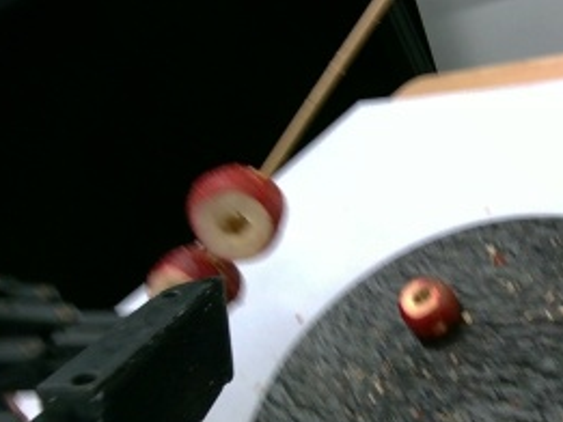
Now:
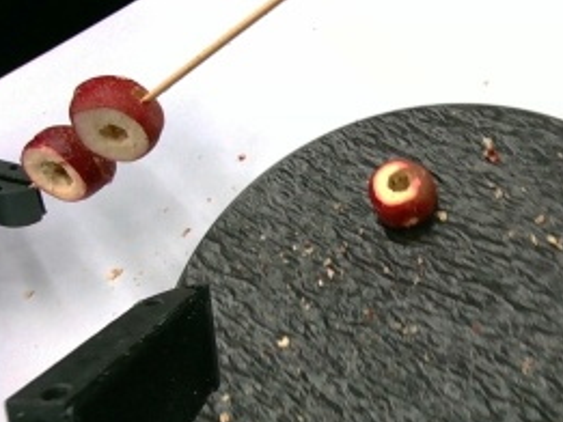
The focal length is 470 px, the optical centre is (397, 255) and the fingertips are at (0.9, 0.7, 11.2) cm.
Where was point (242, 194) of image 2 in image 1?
[301, 341]
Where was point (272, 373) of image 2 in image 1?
out of view
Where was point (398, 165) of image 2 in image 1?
[418, 284]
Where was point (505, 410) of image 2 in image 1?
out of view
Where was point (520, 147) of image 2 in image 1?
[520, 245]
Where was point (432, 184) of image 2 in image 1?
[451, 293]
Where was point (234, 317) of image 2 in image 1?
out of view
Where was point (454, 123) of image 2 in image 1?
[461, 243]
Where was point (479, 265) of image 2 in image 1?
[506, 349]
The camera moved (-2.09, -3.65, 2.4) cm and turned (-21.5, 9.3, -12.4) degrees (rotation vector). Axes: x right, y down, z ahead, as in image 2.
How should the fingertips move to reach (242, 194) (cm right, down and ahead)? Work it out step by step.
Match in image 1: (301, 341)
Lens distortion: small
Without the rotation = (301, 341) rotated by (21.5, -9.3, 12.4) degrees = (219, 130)
Disparity in y = 130 - 194 = -64 px
Pixels from centre = 130 - 255 = -125 px
Depth = (focal length * move down - pixels from centre * move ahead) / disparity = (470 * (-3.65) - (-125) * 2.4) / (-64) = (-1715.5 - (-300)) / (-64) = -1415.5 / (-64) = 22.1 cm
Right of the camera = (x - centre x) * depth / focal length = (242 - 397) * 22.1 / 470 = -7.3 cm
Down from the camera = (y - centre y) * depth / focal length = (194 - 255) * 22.1 / 470 = -2.9 cm
Offset = (right, down, depth) - fingertips = (-7.3, -2.9, 22.1) - (0.9, 0.7, 11.2) = (-8.2, -3.6, 10.9) cm
Is that point where the fingertips would close? no
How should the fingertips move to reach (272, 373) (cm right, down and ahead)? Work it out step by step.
Match in image 1: out of view, so can't triangulate
Depth by eye: about 18.2 cm
Right of the camera = (x - centre x) * depth / focal length = (272 - 397) * 18.2 / 470 = -4.8 cm
Down from the camera = (y - centre y) * depth / focal length = (373 - 255) * 18.2 / 470 = 4.6 cm
Offset = (right, down, depth) - fingertips = (-4.8, 4.6, 18.2) - (0.9, 0.7, 11.2) = (-5.7, 3.9, 7.0) cm
Is that point where the fingertips would close? no
